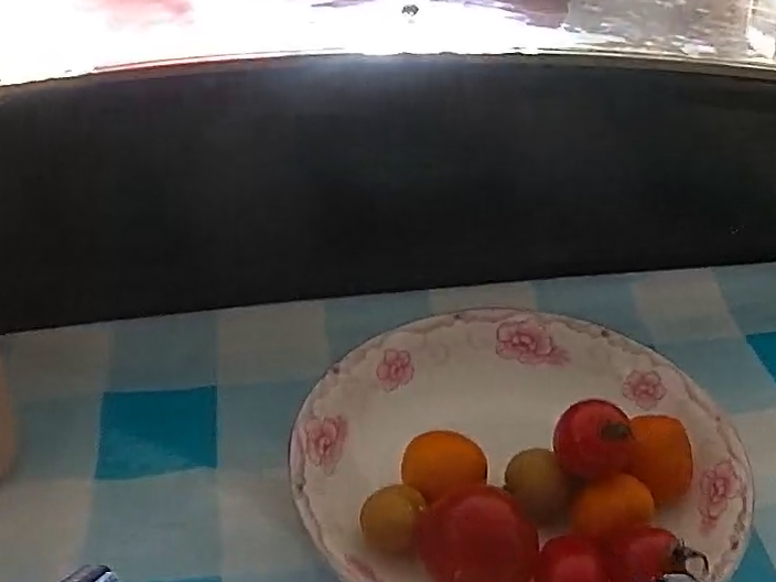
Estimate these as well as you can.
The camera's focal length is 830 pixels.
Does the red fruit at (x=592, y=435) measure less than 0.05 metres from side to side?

Yep.

